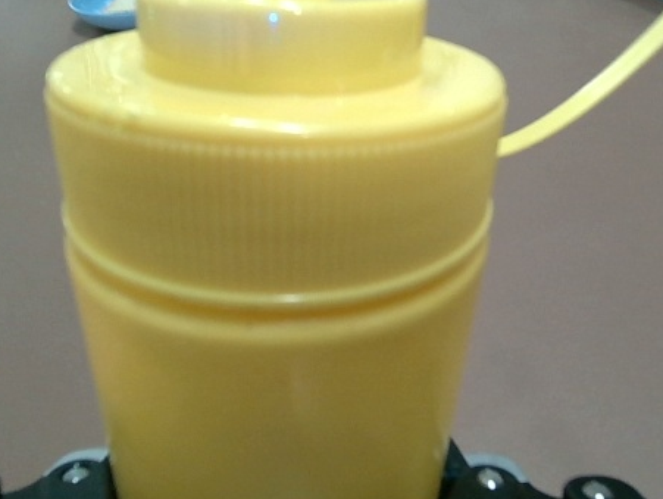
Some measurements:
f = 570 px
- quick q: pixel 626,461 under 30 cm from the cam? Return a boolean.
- True
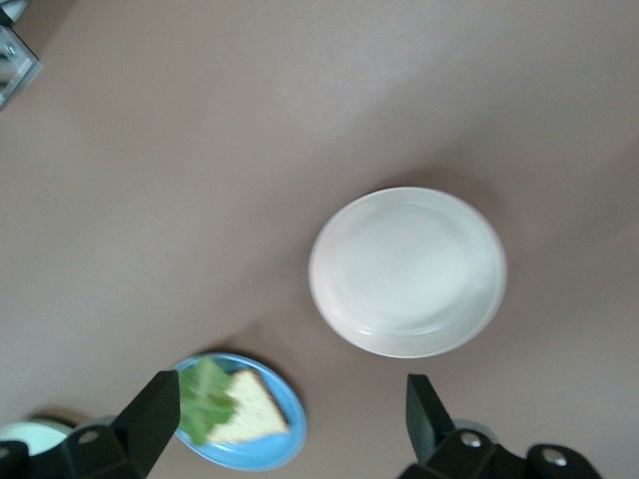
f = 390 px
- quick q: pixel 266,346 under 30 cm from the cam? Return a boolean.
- False
